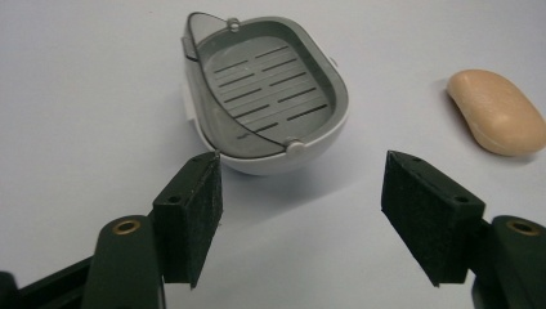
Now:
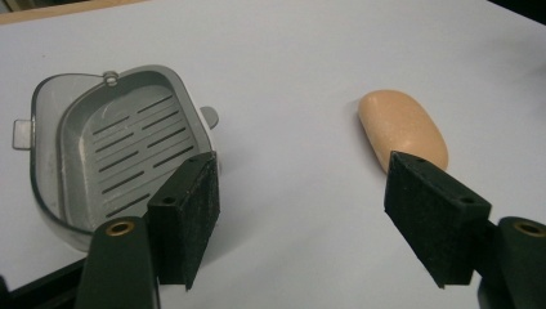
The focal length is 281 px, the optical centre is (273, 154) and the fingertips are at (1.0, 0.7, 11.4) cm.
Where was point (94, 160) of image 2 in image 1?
[219, 92]
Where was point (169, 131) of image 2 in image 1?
[290, 74]
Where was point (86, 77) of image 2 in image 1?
[215, 20]
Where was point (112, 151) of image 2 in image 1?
[235, 86]
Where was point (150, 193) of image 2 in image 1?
[277, 122]
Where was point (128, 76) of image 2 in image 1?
[250, 24]
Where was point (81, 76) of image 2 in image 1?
[211, 18]
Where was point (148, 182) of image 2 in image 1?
[275, 113]
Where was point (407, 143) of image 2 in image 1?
[504, 117]
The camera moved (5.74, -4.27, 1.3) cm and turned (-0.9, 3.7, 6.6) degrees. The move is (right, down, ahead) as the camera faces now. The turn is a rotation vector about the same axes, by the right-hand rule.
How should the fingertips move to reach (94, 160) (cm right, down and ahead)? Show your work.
In image 1: (219, 92)
Lens distortion: small
Without the rotation = (219, 92) rotated by (0.9, -3.7, -6.6) degrees = (193, 94)
Parallax in x = 193 − 94 = 99 px
Pixels from centre = 193 − 273 = -80 px
Depth = (focal length × move right − pixels from centre × move ahead) ÷ parallax = (281 × 5.74 − (-80) × 1.3) ÷ 99 = (1612.94 − (-104)) ÷ 99 = 1716.94 ÷ 99 = 17.3 cm
Right of the camera = (x − centre x) × depth ÷ focal length = (94 − 273) × 17.3 ÷ 281 = -11.0 cm
Down from the camera = (y − centre y) × depth ÷ focal length = (160 − 154) × 17.3 ÷ 281 = 0.4 cm
Offset = (right, down, depth) − fingertips = (-11.0, 0.4, 17.3) − (1.0, 0.7, 11.4) = (-12.0, -0.3, 5.9) cm
Would closing now pinch that exact spot? no
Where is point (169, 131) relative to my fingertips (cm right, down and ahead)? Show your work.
In image 1: (290, 74)
Lens distortion: small
Without the rotation = (290, 74) rotated by (0.9, -3.7, -6.6) degrees = (262, 69)
Parallax in x = 262 − 169 = 93 px
Pixels from centre = 262 − 273 = -11 px
Depth = (focal length × move right − pixels from centre × move ahead) ÷ parallax = (281 × 5.74 − (-11) × 1.3) ÷ 93 = (1612.94 − (-14.3)) ÷ 93 = 1627.24 ÷ 93 = 17.5 cm
Right of the camera = (x − centre x) × depth ÷ focal length = (169 − 273) × 17.5 ÷ 281 = -6.5 cm
Down from the camera = (y − centre y) × depth ÷ focal length = (131 − 154) × 17.5 ÷ 281 = -1.4 cm
Offset = (right, down, depth) − fingertips = (-6.5, -1.4, 17.5) − (1.0, 0.7, 11.4) = (-7.5, -2.1, 6.1) cm
Would closing now pinch that exact spot? no
